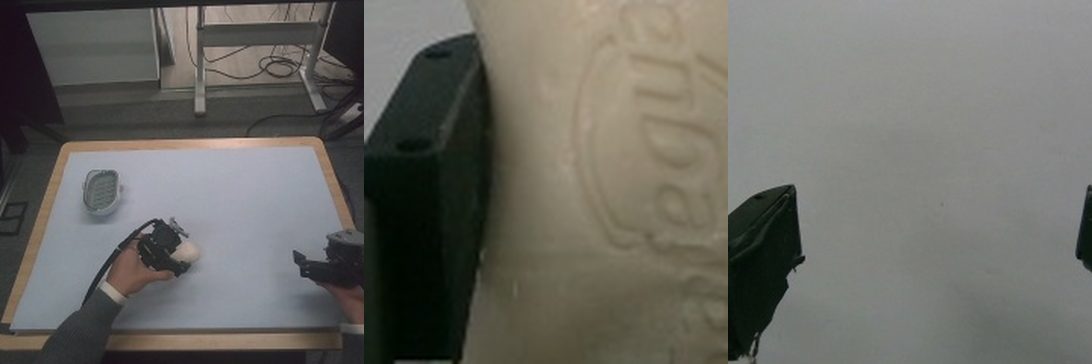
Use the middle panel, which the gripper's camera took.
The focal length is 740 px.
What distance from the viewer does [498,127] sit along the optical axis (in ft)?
0.31

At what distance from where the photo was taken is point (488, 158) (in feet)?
0.32

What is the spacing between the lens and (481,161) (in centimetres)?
9.5

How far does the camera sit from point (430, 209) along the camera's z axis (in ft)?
0.26

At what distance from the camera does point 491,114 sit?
0.10m
